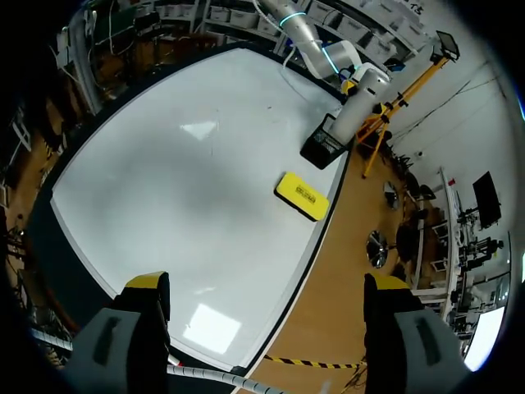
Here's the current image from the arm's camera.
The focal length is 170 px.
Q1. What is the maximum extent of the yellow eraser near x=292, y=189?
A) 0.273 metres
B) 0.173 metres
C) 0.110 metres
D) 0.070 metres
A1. C

